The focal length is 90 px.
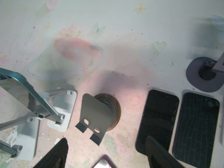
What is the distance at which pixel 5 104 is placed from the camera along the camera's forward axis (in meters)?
0.289

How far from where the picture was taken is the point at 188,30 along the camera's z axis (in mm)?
291

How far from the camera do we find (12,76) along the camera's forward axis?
10.9 centimetres

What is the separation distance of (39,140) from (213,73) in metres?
0.491

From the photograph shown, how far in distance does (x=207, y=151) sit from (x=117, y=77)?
0.252 metres

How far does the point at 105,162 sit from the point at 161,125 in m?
0.164

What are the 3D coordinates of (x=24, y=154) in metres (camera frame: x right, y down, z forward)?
(-0.250, 0.187, 0.242)

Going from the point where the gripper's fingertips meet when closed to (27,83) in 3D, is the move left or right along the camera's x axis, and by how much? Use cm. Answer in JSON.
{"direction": "left", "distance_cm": 11.1}

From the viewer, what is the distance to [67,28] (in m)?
0.335

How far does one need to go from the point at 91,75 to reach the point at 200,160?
318mm

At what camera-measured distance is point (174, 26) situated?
29.8 centimetres

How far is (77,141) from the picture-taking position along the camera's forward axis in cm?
24.6

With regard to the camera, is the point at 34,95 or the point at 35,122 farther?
the point at 35,122

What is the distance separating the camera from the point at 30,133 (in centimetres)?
25.2

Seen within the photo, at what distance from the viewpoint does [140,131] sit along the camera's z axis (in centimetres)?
23.8

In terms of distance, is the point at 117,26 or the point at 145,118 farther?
the point at 117,26

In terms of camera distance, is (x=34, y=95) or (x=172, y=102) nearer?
(x=34, y=95)

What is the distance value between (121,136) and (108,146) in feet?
0.131

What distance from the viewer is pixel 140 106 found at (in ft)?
0.837

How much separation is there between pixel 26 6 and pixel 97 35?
361 mm

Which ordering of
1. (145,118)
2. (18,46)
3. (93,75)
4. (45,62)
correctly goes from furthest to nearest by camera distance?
(18,46) → (45,62) → (93,75) → (145,118)

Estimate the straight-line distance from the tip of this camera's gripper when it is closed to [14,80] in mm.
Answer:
135

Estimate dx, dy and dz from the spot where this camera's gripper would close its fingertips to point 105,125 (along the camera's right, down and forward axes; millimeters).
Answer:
(-6, 25, 92)

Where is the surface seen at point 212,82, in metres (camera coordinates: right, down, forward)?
(0.244, -0.003, 0.254)

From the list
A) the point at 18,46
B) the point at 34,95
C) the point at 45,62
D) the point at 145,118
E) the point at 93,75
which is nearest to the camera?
the point at 34,95

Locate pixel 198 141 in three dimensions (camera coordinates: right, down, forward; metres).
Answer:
(0.192, 0.121, 0.224)

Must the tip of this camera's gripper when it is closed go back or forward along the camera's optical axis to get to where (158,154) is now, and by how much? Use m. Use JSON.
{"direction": "back", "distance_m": 0.020}
